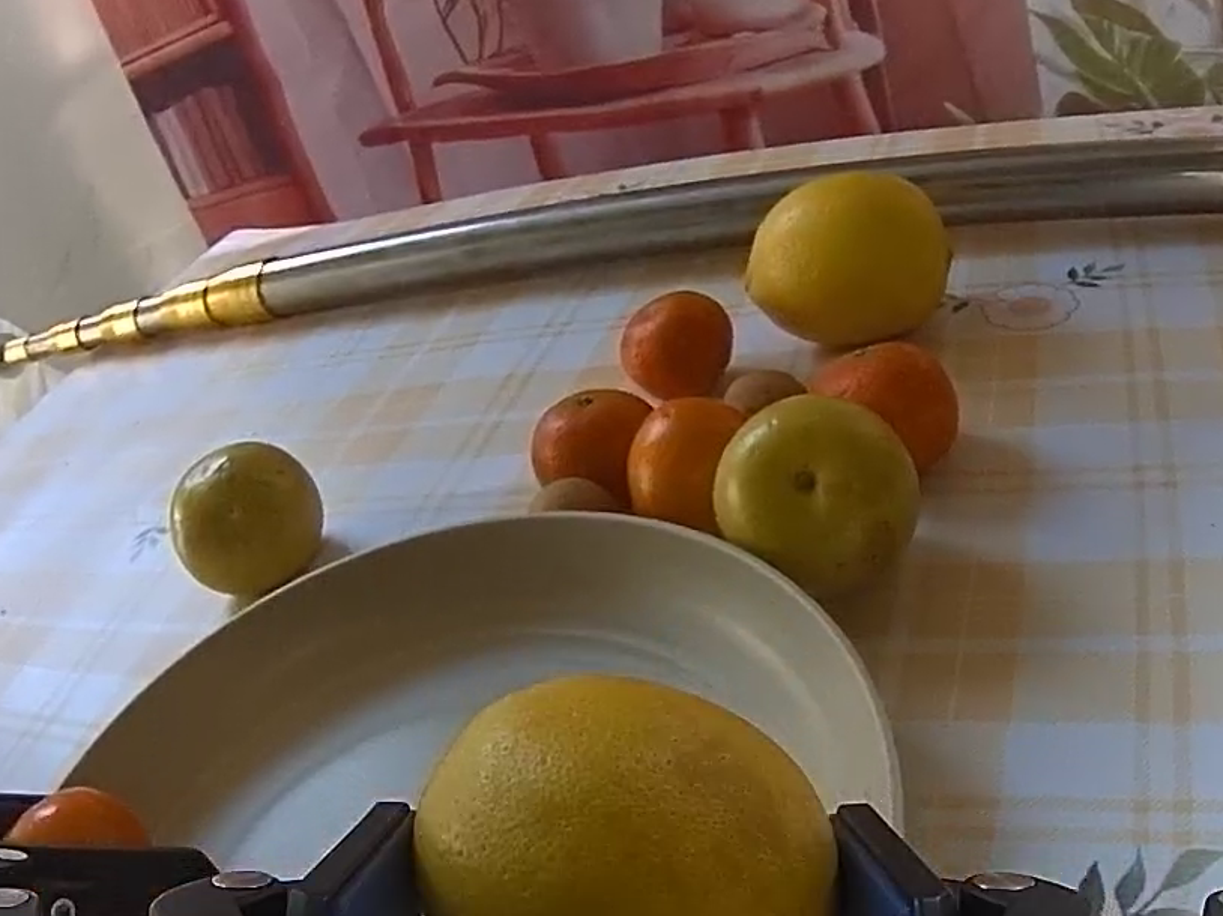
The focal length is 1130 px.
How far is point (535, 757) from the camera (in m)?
0.120
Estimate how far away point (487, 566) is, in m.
0.274
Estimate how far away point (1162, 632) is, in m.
0.218
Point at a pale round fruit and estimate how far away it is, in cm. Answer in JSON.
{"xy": [813, 496], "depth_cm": 23.4}
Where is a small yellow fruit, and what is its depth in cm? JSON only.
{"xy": [245, 515], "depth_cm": 31.6}
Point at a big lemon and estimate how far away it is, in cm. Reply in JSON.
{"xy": [621, 855], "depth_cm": 11.2}
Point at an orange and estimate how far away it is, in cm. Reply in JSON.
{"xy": [897, 380], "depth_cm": 26.9}
